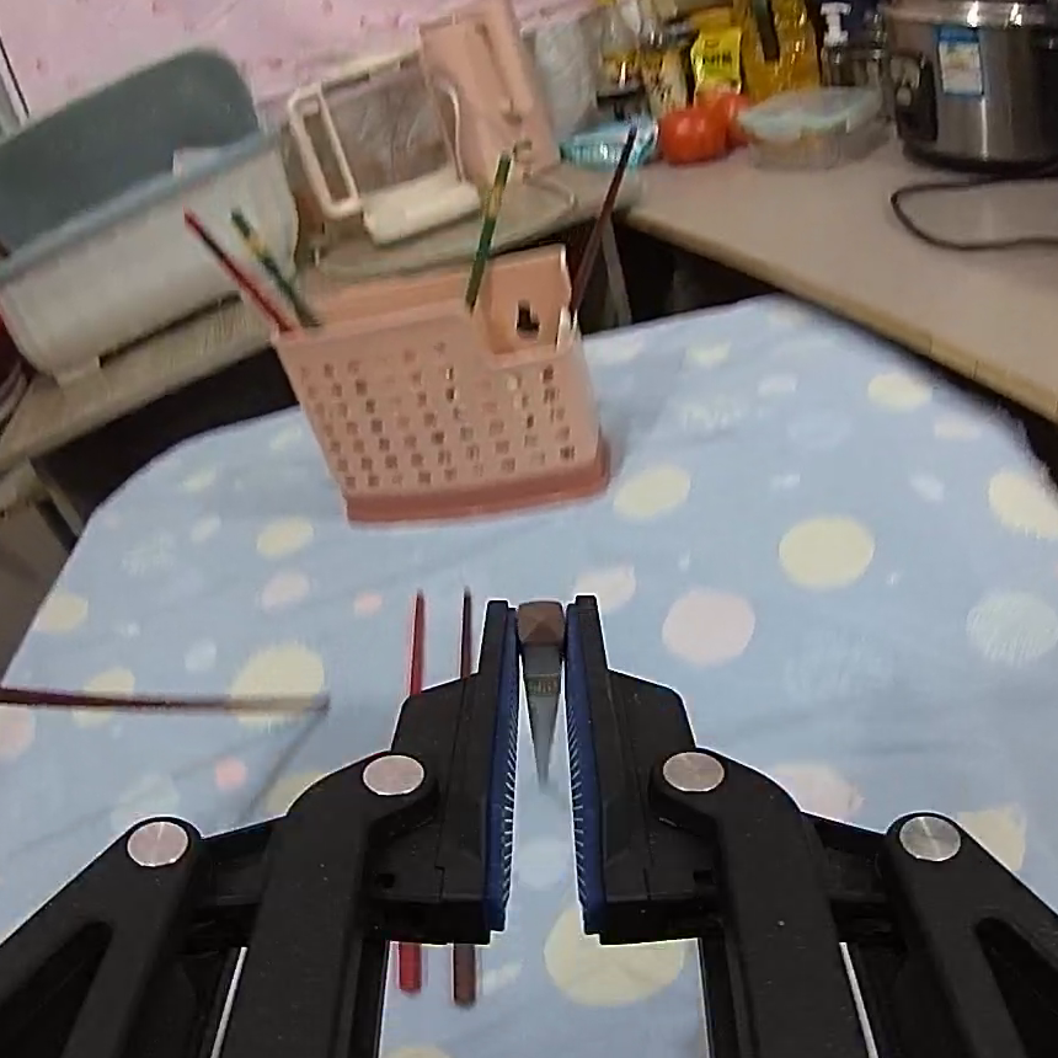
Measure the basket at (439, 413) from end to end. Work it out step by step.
Real size ≈ 16.1 cm
Endpoints: (417, 276), (464, 515)
Size in pixels = √((464 - 417)² + (515 - 276)²) = 244 px
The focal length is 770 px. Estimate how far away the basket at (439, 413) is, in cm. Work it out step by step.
Depth = focal length · real size / size in pixels = 770 · 16.1 / 244 = 50.8 cm
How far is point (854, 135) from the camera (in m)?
0.841
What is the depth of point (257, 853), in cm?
7.0
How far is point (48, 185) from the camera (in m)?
0.868
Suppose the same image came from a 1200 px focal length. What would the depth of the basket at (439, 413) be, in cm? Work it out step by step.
Depth = focal length · real size / size in pixels = 1200 · 16.1 / 244 = 79.2 cm
